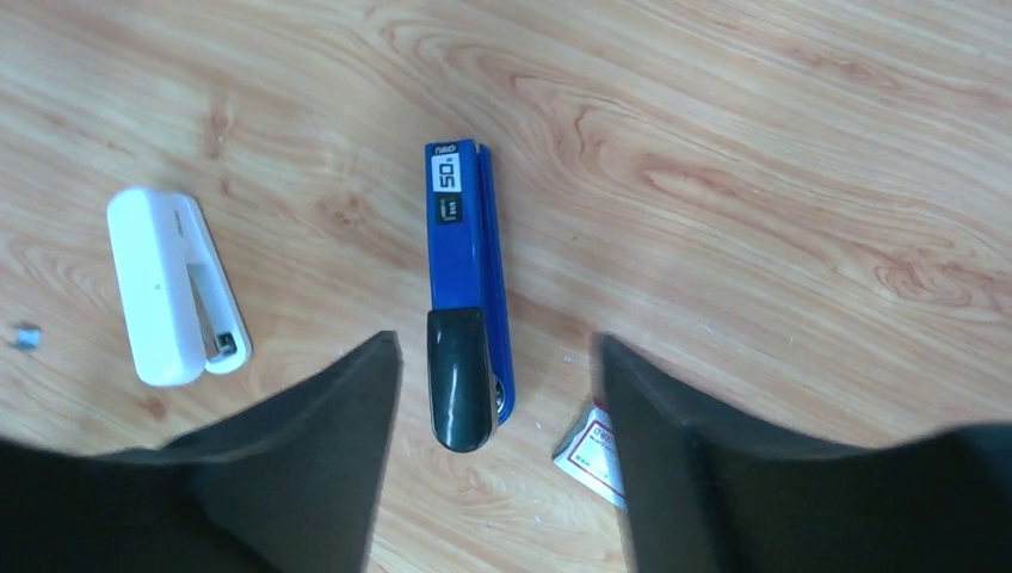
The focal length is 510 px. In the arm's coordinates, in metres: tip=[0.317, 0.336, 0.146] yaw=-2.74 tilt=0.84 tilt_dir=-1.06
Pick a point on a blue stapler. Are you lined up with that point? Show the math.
Blue stapler: at (473, 394)
Where the gripper would land if lowered vertically: (521, 307)
Error right in the picture ≈ -0.016 m
Error up in the picture ≈ -0.032 m
Picture right, in the arm's axes = (cos(yaw), sin(yaw)) = (cos(-2.74), sin(-2.74)) = (-0.920, -0.391)
Picture up, in the arm's axes = (-sin(yaw), cos(yaw)) = (0.391, -0.920)
Move = error right × picture right + error up × picture up = -0.016 × (-0.920, -0.391) + (-0.032) × (0.391, -0.920) = (0.002, 0.036) m
New position = tip + move = (0.317, 0.336) + (0.002, 0.036) = (0.319, 0.372) m
Length of the move = √(0.002² + 0.036²) = 0.036 m
Lined up (within 0.02 m)? 0.036 ≥ 0.02, so no
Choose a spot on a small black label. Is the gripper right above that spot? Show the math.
Small black label: at (448, 199)
Where the gripper would land if lowered vertically: (521, 307)
Error right in the picture ≈ -0.031 m
Error up in the picture ≈ 0.053 m
Picture right, in the arm's axes = (cos(yaw), sin(yaw)) = (cos(-2.74), sin(-2.74)) = (-0.920, -0.391)
Picture up, in the arm's axes = (-sin(yaw), cos(yaw)) = (0.391, -0.920)
Move = error right × picture right + error up × picture up = -0.031 × (-0.920, -0.391) + 0.053 × (0.391, -0.920) = (0.049, -0.037) m
New position = tip + move = (0.317, 0.336) + (0.049, -0.037) = (0.366, 0.299) m
Length of the move = √(0.049² + (-0.037)²) = 0.061 m
Lined up (within 0.02 m)? 0.061 ≥ 0.02, so no
